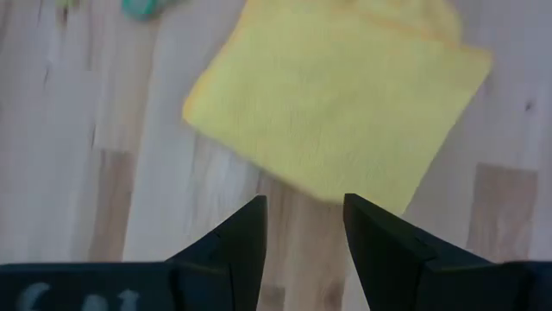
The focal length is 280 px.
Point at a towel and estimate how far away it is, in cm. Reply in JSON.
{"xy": [335, 103], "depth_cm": 19.8}
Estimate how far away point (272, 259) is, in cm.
21.5
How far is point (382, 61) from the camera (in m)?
0.195
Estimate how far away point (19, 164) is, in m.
0.224
